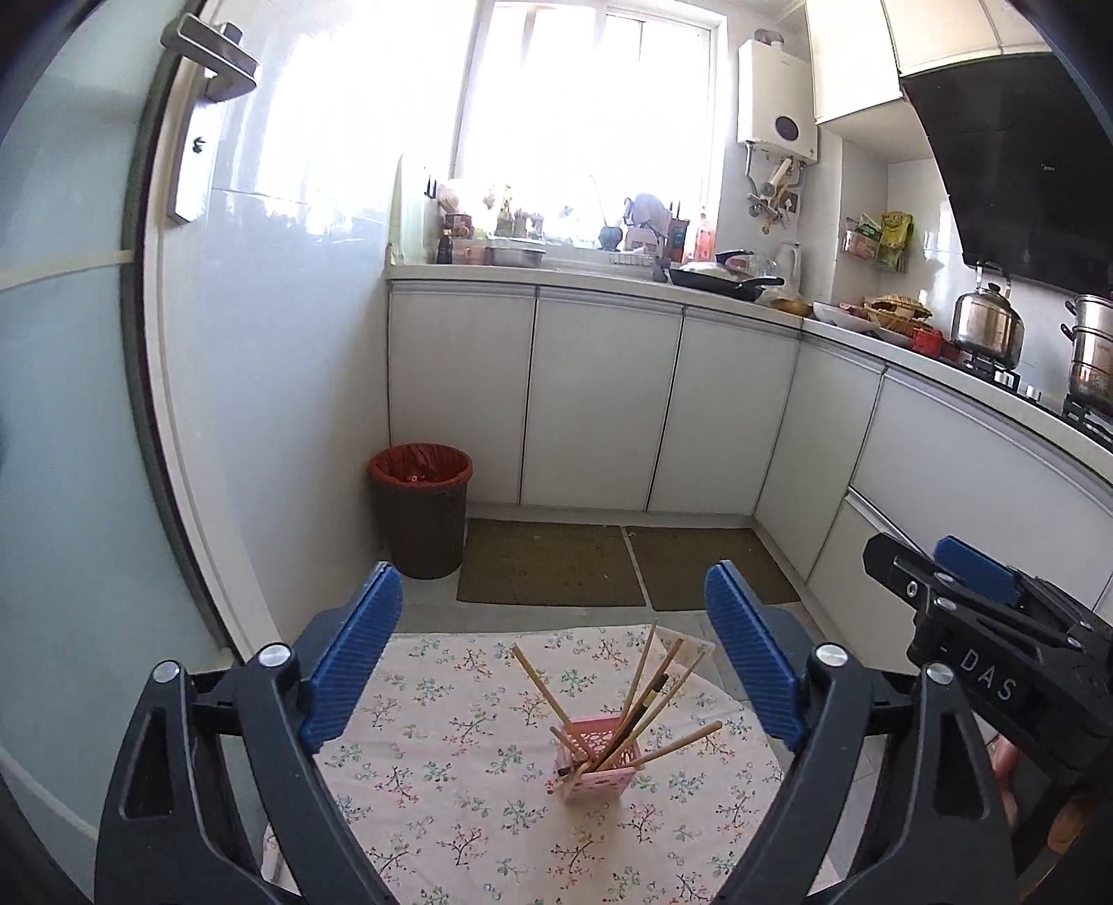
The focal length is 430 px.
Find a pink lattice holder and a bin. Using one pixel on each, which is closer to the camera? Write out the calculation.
Pink lattice holder: pixel (600, 784), depth ≈ 35.1 cm
Bin: pixel (407, 500), depth ≈ 93.9 cm
Depths: 35.1 < 93.9
Closer to the camera: pink lattice holder
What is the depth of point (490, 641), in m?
0.590
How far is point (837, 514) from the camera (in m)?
0.935
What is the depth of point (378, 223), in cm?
85.5
